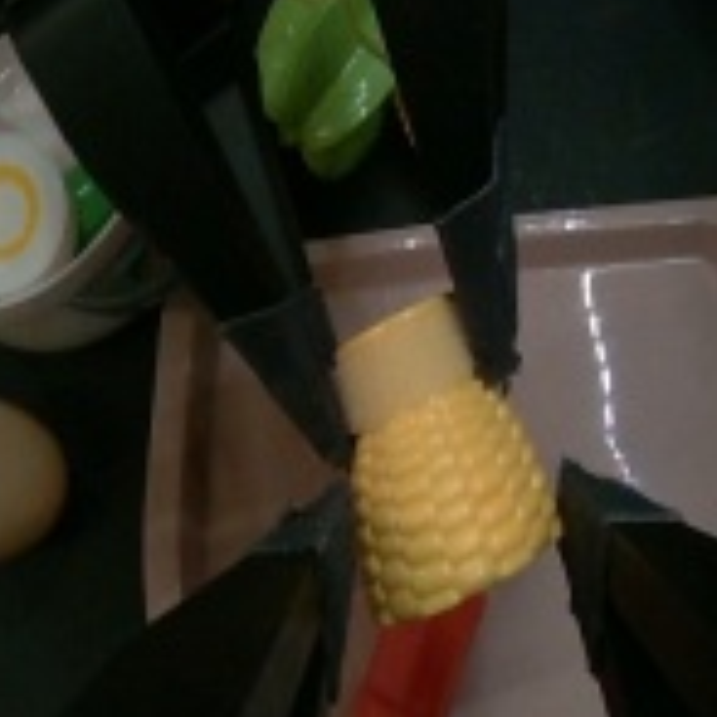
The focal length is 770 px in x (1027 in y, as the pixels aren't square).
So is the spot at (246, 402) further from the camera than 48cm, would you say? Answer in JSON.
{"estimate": false}

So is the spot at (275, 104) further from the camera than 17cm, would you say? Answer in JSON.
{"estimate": true}

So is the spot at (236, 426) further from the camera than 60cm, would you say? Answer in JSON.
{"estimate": false}

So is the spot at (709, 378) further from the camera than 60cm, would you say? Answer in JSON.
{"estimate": false}

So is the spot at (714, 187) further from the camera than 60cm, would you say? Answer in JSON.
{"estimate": false}

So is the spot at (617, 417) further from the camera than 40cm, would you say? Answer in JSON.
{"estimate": false}

